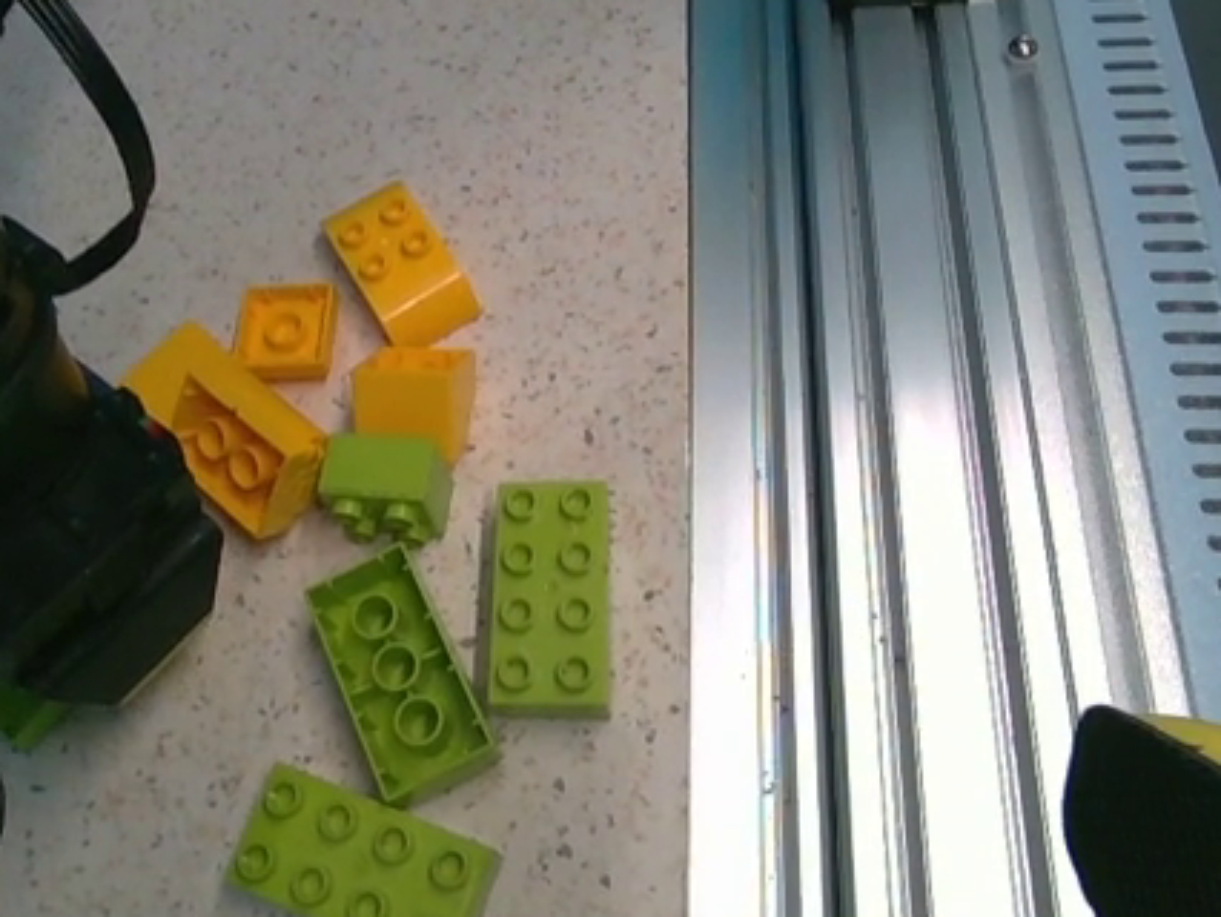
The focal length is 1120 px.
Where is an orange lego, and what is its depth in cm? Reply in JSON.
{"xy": [411, 279], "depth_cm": 36.6}
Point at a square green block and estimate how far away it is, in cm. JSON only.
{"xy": [551, 551], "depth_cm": 31.3}
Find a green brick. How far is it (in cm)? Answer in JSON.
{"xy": [348, 863], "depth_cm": 28.1}
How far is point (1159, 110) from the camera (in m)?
0.376
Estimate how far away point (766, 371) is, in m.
0.355
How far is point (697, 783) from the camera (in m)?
0.299
